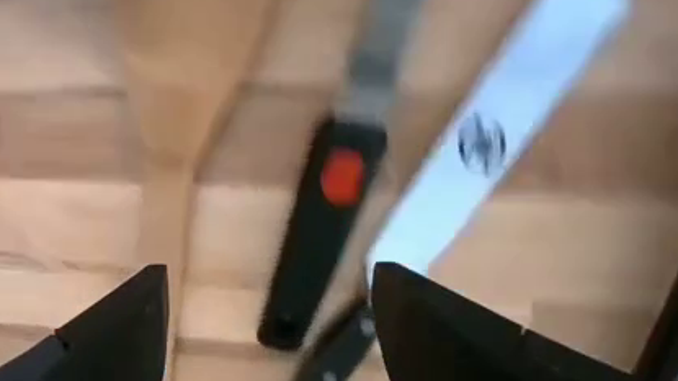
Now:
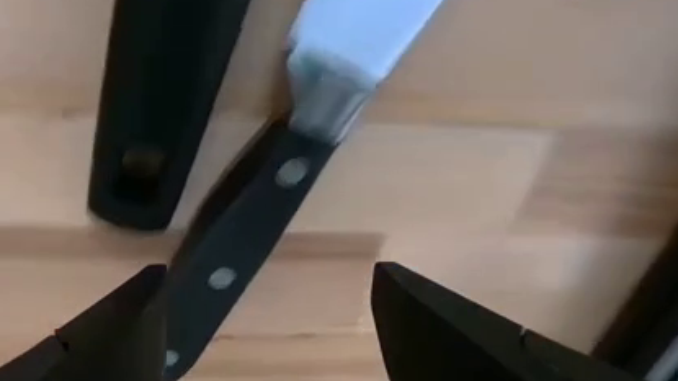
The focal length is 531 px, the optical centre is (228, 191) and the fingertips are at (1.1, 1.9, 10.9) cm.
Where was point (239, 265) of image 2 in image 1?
[338, 371]
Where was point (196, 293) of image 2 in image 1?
out of view
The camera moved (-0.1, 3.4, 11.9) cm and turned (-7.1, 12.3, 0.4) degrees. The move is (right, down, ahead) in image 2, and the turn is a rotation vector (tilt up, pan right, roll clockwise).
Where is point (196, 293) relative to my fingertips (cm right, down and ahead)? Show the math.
In image 1: out of view, so can't triangulate
Depth by eye ≈ 16.3 cm
Right of the camera = (x − centre x) × depth / focal length = (196 − 228) × 16.3 / 531 = -1.0 cm
Down from the camera = (y − centre y) × depth / focal length = (293 − 191) × 16.3 / 531 = 3.1 cm
From the fingertips = (right, down, depth) − fingertips = (-1.0, 3.1, 16.3) − (1.1, 1.9, 10.9) = (-2.1, 1.2, 5.4) cm
Is that point where the fingertips would close? no
